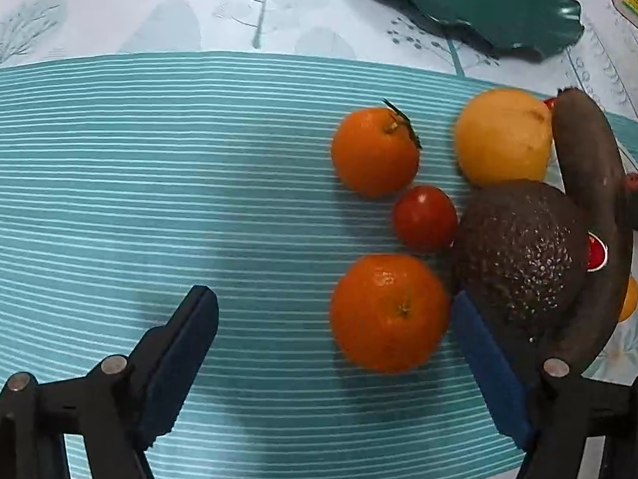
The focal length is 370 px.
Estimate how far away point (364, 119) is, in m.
0.151
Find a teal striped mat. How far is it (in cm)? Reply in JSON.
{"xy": [96, 210], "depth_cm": 14.9}
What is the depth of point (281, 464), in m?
0.122
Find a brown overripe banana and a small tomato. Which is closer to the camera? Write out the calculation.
Brown overripe banana: pixel (595, 222), depth ≈ 12.9 cm
Small tomato: pixel (424, 217), depth ≈ 14.9 cm
Comparison: 12.9 < 14.9
Closer: brown overripe banana
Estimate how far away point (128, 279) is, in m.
0.140
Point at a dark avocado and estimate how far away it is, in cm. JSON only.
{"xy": [522, 257], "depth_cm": 11.8}
